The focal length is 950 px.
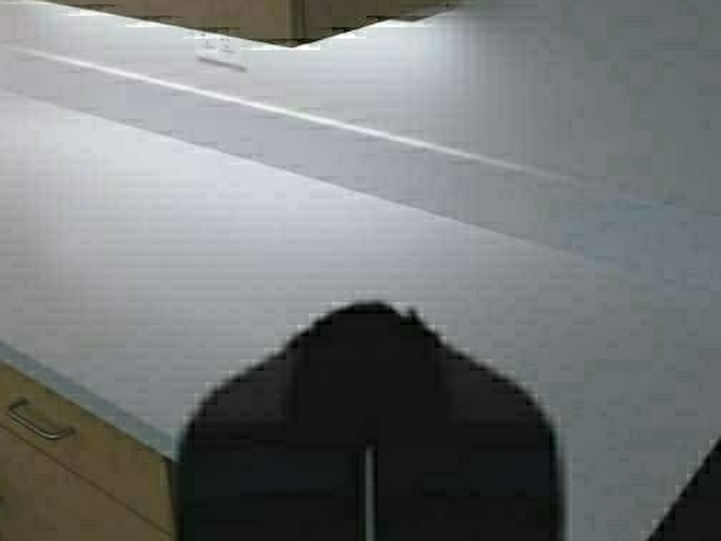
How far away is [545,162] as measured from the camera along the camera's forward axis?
4.206ft

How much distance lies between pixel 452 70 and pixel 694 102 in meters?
0.350

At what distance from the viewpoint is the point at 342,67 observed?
1.469 meters

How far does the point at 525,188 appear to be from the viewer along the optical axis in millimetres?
1312

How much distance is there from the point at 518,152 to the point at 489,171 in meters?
0.055

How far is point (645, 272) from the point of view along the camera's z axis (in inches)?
48.42

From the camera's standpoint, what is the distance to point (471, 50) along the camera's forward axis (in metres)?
1.303

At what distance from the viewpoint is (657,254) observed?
3.971ft

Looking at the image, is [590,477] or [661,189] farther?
[661,189]

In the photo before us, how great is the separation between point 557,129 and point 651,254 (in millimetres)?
204

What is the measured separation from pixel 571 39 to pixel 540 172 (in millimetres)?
184

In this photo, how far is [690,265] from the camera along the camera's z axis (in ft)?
3.890

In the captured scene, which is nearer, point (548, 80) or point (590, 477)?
point (590, 477)

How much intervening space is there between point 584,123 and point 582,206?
11.1 centimetres

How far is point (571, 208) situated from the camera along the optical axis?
1.275 m

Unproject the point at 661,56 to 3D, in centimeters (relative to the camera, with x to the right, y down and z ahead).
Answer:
(35.8, -25.4, 113.0)

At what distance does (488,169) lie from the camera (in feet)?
4.409

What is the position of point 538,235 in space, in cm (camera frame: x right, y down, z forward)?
(24.8, -4.9, 132.4)

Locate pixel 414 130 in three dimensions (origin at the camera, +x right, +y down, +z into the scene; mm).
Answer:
(80, -207, 1415)

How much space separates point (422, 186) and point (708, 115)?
454 millimetres

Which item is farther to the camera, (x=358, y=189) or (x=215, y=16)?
(x=358, y=189)
